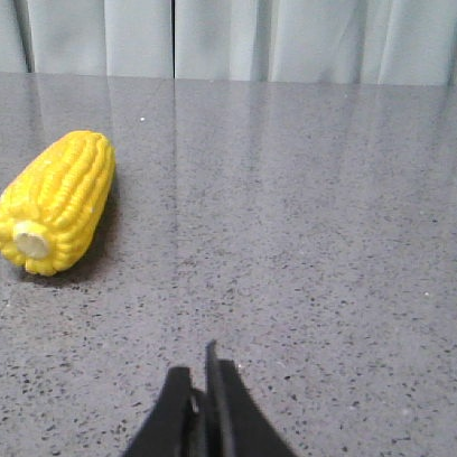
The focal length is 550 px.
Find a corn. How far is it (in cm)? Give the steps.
Position in the image: (47, 212)
Edge pixels: (16, 178), (98, 220)
Size in pixels = √((98 − 16)² + (220 − 178)²) = 92 px
Physical size ≈ 4.7 cm
Depth = focal length × physical size ÷ size in pixels = 550 × 4.7 ÷ 92 = 28.1 cm
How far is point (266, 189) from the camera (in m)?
0.40
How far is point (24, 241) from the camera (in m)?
0.27
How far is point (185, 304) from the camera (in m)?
0.27
